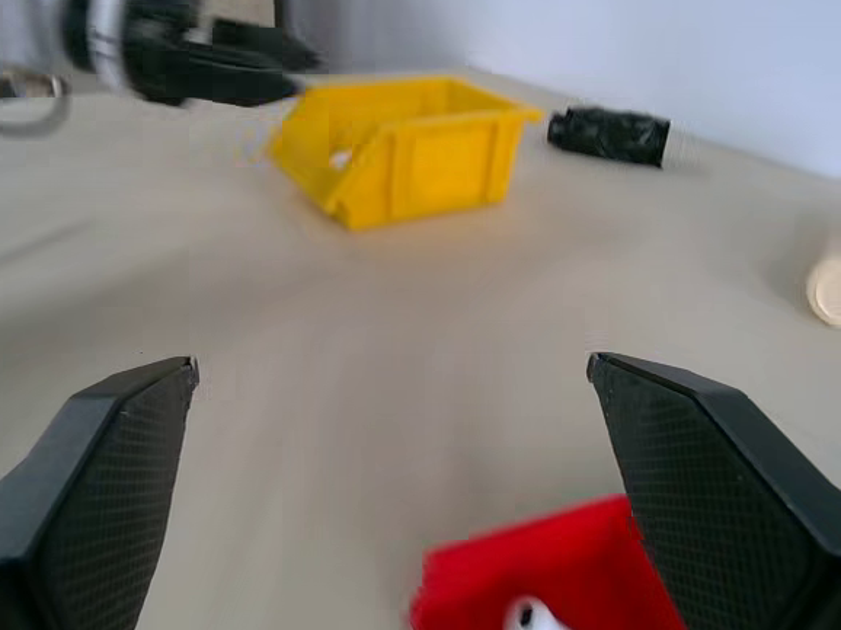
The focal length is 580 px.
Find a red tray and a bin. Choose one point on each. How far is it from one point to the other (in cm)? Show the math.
Red tray: pixel (457, 627), depth: about 18.9 cm
Bin: pixel (386, 152), depth: about 39.5 cm
Difference across the image: about 22.2 cm
Depth difference = 39.5 - 18.9 = 20.6 cm
Distance = sqrt(difference across the image^2 + depth difference^2) = sqrt(22.2^2 + 20.6^2) = 30.3 cm
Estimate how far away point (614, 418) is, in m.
0.10
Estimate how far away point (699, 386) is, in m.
0.08
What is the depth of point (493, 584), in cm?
20.0
